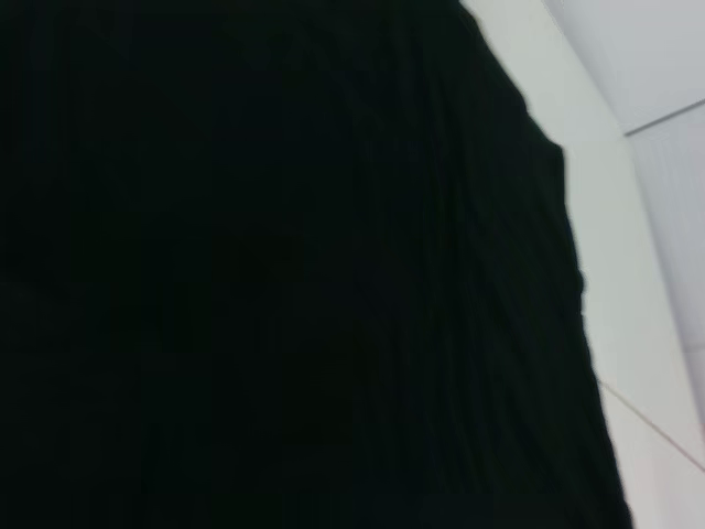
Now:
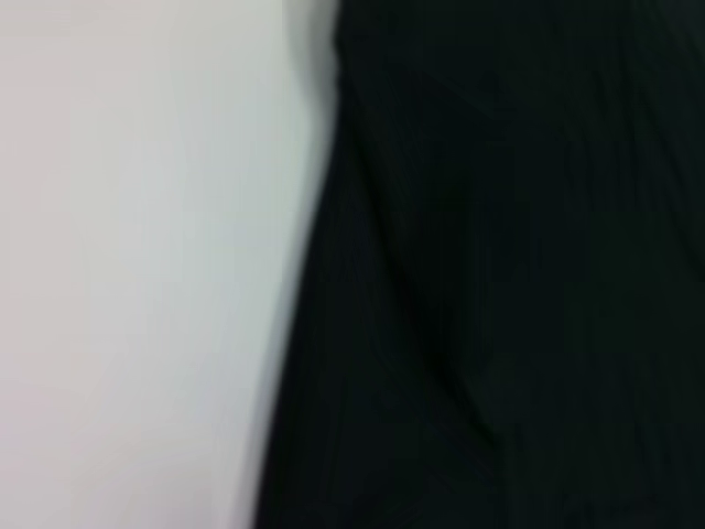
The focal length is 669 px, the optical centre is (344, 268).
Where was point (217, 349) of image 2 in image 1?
out of view
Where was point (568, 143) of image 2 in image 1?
[367, 351]
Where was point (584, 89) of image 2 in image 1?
[393, 273]
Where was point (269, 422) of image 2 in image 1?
out of view
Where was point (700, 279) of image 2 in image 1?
[551, 500]
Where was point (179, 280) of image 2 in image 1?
out of view
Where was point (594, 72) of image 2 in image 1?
[408, 249]
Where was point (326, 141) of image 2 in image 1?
out of view
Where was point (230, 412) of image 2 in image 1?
out of view
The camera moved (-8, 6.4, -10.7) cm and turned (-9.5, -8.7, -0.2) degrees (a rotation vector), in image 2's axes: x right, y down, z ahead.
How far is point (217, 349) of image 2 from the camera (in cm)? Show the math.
In image 1: out of view, so can't triangulate
Estimated depth ≈ 21.3 cm
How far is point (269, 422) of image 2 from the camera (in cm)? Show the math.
In image 1: out of view, so can't triangulate
Estimated depth ≈ 21.9 cm
